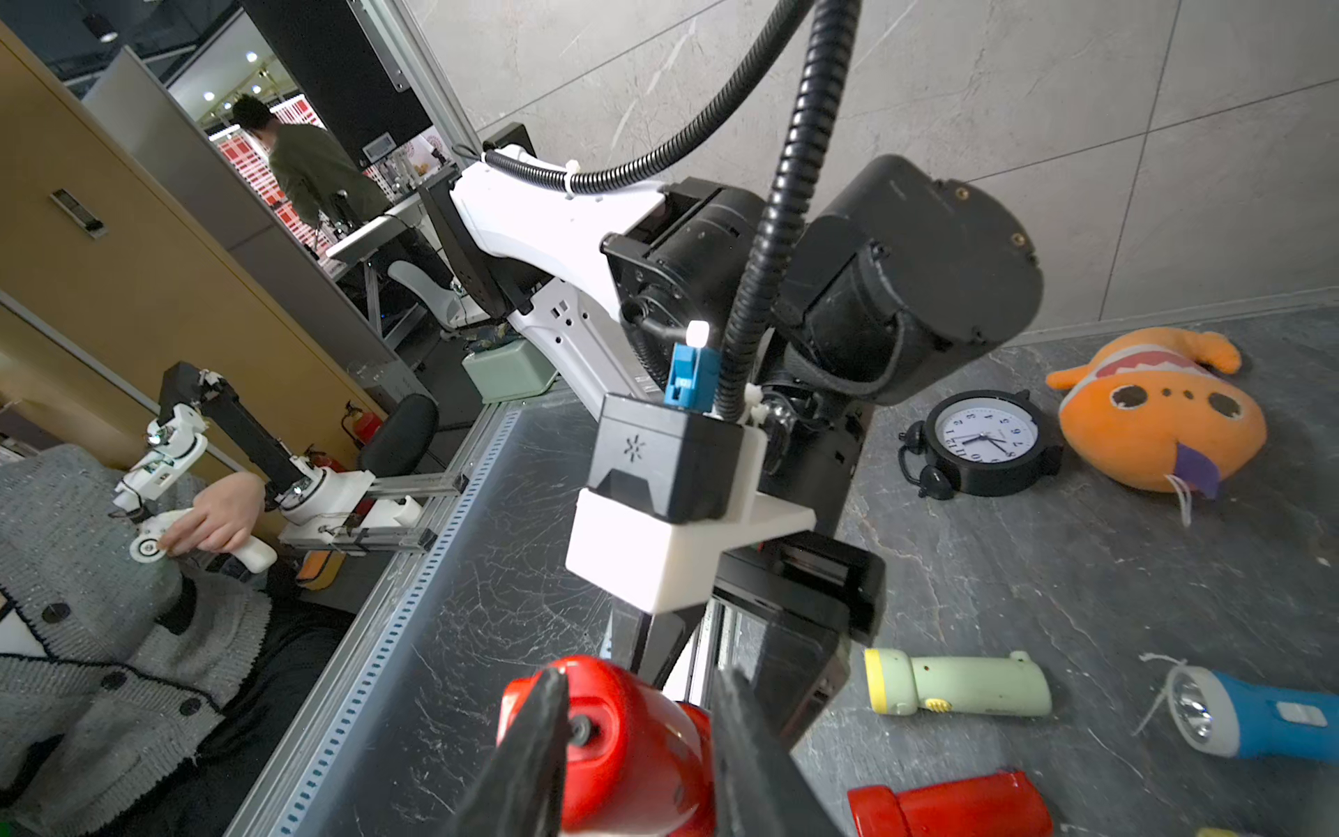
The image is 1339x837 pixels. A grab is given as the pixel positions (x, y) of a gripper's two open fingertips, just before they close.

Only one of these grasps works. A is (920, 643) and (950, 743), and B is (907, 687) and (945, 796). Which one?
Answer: A

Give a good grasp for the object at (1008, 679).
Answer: [[940, 654], [962, 732]]

